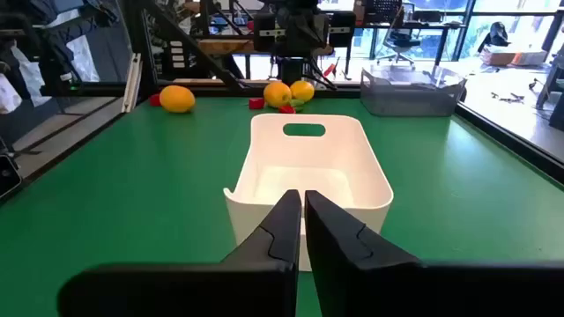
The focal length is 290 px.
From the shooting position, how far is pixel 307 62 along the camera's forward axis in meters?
0.694

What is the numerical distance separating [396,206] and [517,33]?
4.004 m

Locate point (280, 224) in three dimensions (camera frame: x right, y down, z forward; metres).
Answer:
(0.000, 0.017, 0.076)

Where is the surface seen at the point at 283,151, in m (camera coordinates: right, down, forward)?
(0.004, -0.011, 0.410)

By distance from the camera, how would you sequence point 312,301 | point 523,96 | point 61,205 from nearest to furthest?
1. point 312,301
2. point 61,205
3. point 523,96

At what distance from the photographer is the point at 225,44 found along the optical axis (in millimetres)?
974

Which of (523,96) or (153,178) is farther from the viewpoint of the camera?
(523,96)

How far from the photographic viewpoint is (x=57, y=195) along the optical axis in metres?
0.358

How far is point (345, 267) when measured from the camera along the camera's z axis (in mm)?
64

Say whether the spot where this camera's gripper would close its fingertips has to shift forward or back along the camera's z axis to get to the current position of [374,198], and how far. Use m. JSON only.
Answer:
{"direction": "forward", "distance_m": 0.157}

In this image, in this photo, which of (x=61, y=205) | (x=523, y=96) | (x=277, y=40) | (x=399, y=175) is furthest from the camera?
(x=523, y=96)

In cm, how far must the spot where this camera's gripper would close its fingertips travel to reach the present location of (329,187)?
27.2

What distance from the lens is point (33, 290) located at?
24.2 centimetres

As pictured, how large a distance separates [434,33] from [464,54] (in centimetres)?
61.2

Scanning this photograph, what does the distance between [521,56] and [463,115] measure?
143.96 inches

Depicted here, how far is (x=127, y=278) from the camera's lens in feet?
0.114

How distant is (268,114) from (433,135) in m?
0.340

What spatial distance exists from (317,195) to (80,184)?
398 millimetres

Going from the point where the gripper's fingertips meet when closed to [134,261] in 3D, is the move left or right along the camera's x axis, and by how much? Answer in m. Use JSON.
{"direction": "left", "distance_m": 0.150}

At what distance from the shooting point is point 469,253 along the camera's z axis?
28.3 centimetres

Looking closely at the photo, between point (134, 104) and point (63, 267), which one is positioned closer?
point (63, 267)

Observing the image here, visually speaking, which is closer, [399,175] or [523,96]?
[399,175]

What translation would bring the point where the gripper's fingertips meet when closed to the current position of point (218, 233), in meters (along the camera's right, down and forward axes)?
(-0.077, 0.060, 0.194)

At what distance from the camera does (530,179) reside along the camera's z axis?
40.2 centimetres

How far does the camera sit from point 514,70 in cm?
330.6

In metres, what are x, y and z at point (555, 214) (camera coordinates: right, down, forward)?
(0.327, 0.065, 0.337)

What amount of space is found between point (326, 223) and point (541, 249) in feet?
1.116
